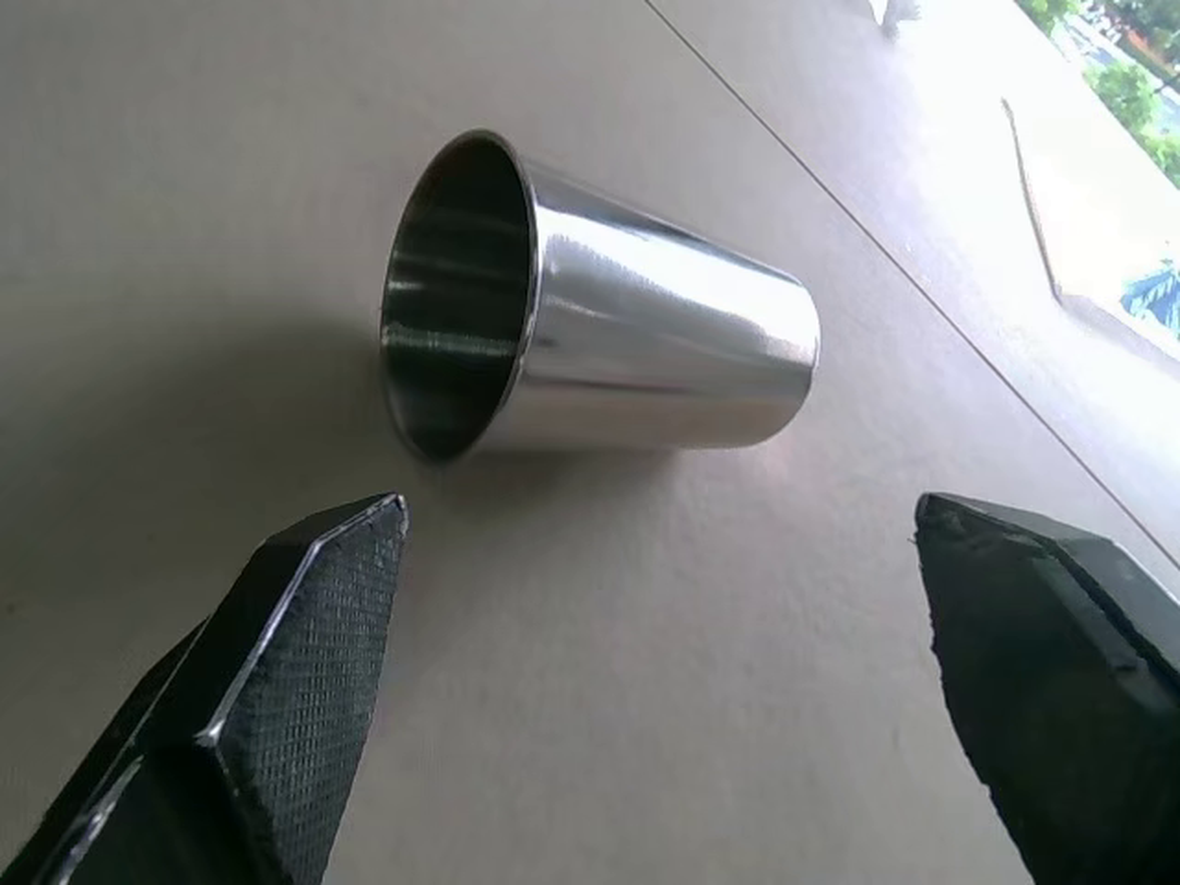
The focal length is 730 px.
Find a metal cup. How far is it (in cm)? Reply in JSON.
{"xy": [590, 332], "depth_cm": 12.6}
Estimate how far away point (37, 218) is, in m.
0.13
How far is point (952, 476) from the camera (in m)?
0.24
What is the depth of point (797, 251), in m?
0.26
